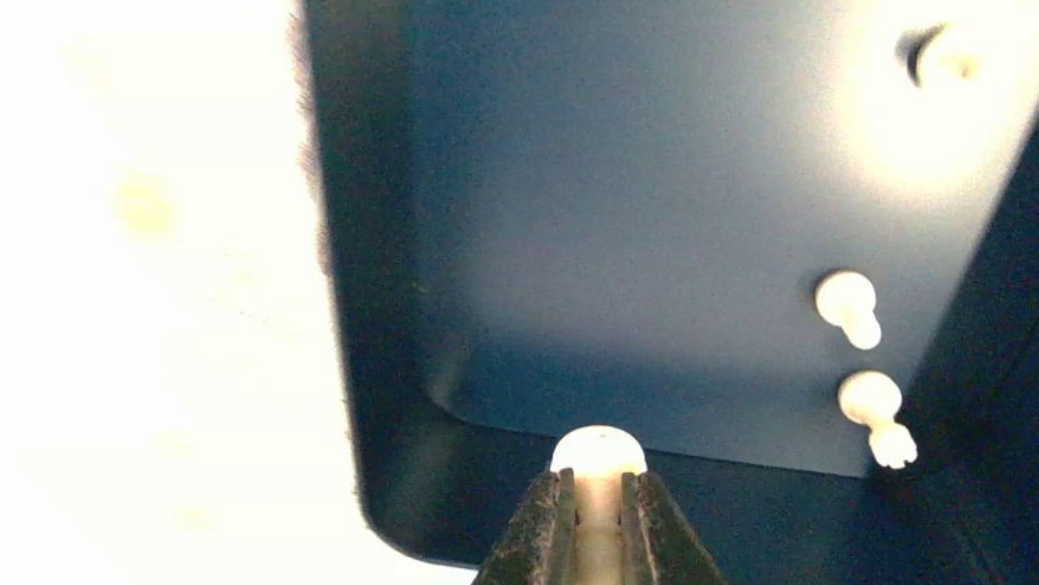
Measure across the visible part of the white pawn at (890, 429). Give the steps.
Actual size ≈ 3.0 cm
Opposite edges: (853, 374), (912, 461)
Apparent size = √((912 − 853)² + (461 − 374)²) = 105 px
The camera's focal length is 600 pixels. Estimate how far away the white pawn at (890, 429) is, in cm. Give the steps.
Distance = focal length × actual size ÷ apparent size = 600 × 3.0 ÷ 105 = 17.1 cm
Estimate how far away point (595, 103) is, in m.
0.157
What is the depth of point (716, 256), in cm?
17.5
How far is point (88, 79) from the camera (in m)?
0.167
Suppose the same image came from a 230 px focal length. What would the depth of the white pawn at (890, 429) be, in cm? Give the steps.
Distance = focal length × actual size ÷ apparent size = 230 × 3.0 ÷ 105 = 6.6 cm
